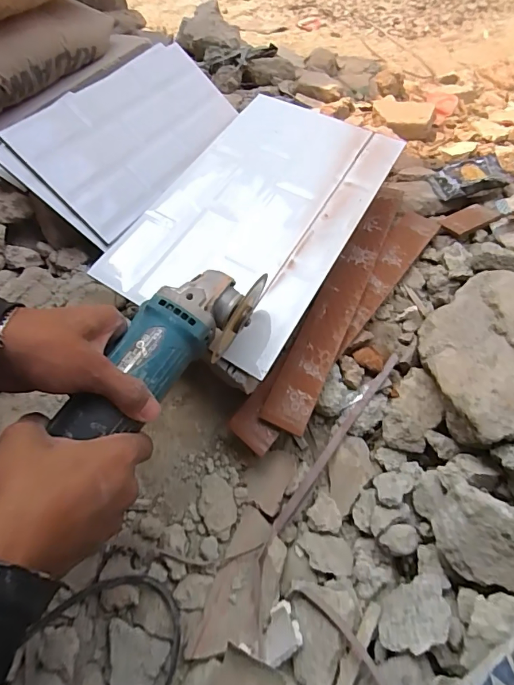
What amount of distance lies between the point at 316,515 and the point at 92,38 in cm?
81.1

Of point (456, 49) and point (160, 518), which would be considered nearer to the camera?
point (160, 518)

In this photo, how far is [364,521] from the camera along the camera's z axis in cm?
47.6

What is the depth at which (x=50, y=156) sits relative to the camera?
0.54 m

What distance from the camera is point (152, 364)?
376 mm

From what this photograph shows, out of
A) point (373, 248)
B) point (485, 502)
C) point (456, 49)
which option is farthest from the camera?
point (456, 49)

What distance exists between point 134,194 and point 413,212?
419mm

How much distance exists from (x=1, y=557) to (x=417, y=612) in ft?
1.07

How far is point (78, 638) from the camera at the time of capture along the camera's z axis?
495 millimetres

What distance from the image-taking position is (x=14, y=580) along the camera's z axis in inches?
10.90

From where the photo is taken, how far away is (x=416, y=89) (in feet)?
3.07

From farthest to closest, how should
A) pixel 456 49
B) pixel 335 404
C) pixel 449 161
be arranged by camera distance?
pixel 456 49, pixel 449 161, pixel 335 404

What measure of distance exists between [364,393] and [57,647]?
38.4 centimetres

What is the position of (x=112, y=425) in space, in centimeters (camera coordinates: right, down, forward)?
(-11.2, 5.3, 35.9)

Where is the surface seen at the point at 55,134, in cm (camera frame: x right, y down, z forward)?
(-28.4, -29.8, 54.7)

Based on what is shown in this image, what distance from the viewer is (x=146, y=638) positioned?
0.48 m

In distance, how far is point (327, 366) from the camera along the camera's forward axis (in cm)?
51.9

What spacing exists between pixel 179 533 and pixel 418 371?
12.32 inches

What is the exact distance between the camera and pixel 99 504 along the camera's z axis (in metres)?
0.32

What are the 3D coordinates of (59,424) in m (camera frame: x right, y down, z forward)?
(-0.150, 0.051, 0.351)

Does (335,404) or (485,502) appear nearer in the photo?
(485,502)

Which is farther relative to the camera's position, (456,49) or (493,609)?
(456,49)

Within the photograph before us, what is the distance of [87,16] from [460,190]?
728mm
